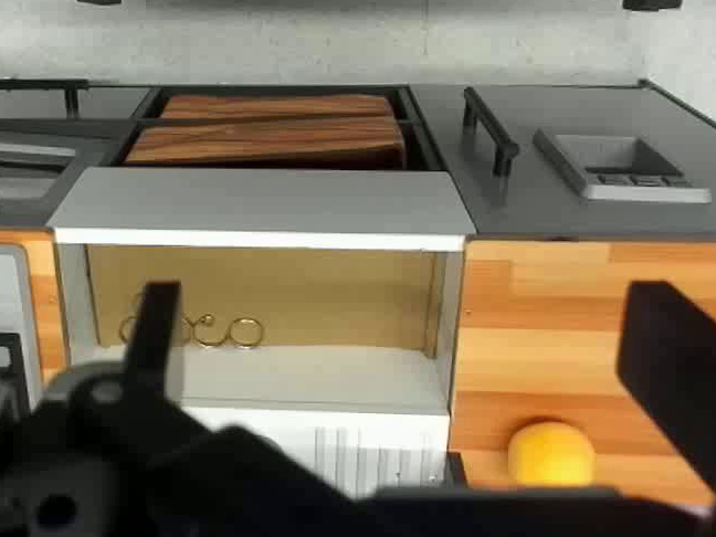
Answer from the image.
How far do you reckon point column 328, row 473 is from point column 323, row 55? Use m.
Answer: 0.661 metres
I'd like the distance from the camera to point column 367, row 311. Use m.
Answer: 0.785 metres
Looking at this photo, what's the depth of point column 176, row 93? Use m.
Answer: 1.109 metres
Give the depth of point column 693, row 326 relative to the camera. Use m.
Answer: 0.146 metres
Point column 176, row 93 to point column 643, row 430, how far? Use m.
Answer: 0.728 metres
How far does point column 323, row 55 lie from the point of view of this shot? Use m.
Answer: 1.172 metres
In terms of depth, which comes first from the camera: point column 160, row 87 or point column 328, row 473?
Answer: point column 328, row 473
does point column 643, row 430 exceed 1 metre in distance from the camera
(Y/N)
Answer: N
